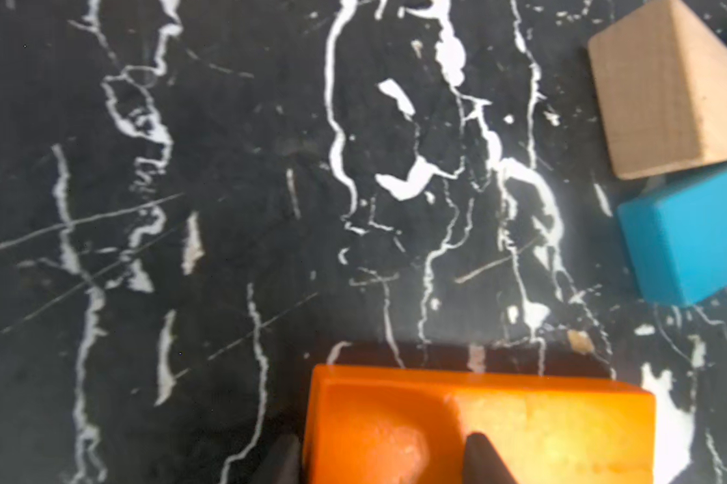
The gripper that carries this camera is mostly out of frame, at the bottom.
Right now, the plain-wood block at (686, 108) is 11 centimetres from the gripper tips.
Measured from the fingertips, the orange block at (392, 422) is 1 centimetre away.
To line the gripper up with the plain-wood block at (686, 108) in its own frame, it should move 8 centimetres right and 6 centimetres up.
